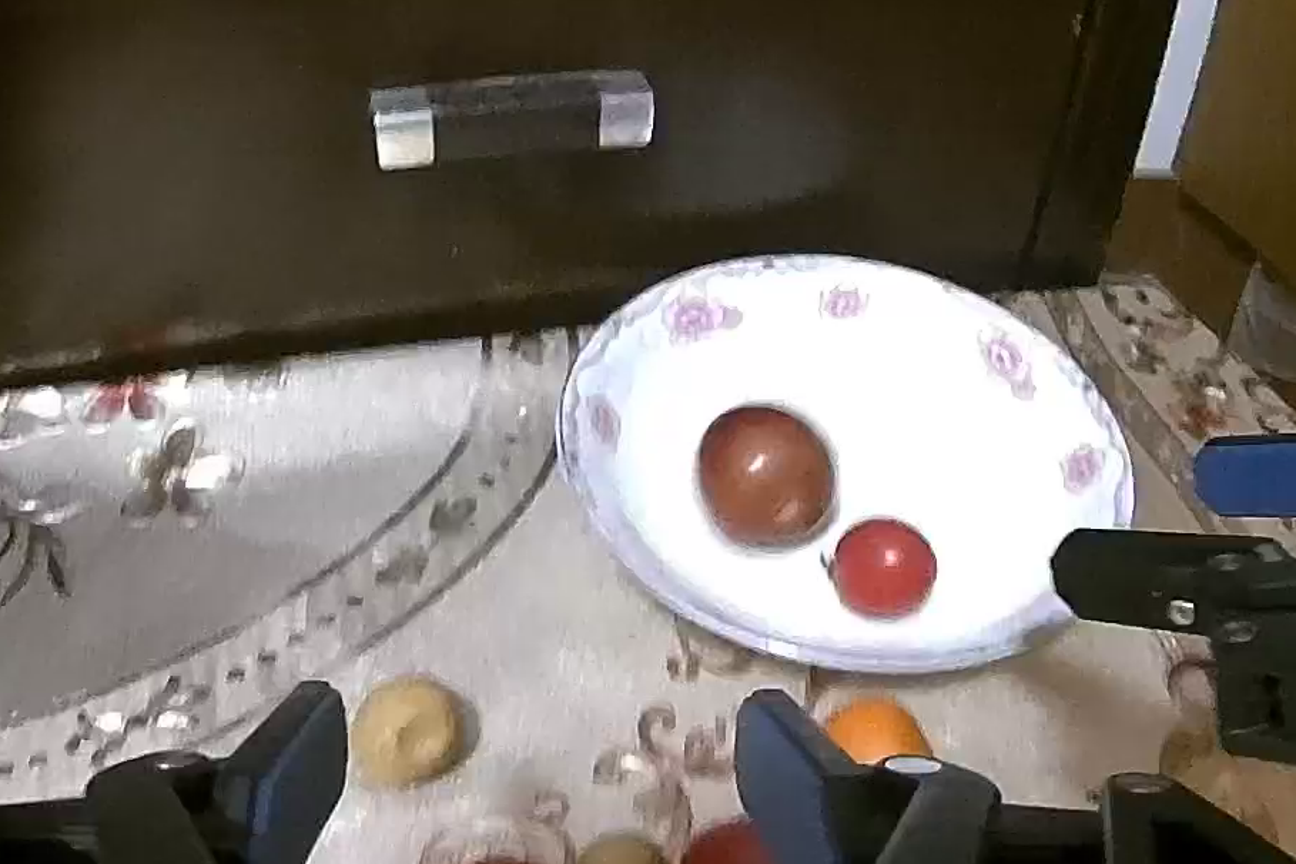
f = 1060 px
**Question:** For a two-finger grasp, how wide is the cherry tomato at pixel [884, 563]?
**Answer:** ~28 mm

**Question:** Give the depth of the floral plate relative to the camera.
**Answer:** ~340 mm

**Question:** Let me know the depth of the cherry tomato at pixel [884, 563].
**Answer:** ~276 mm

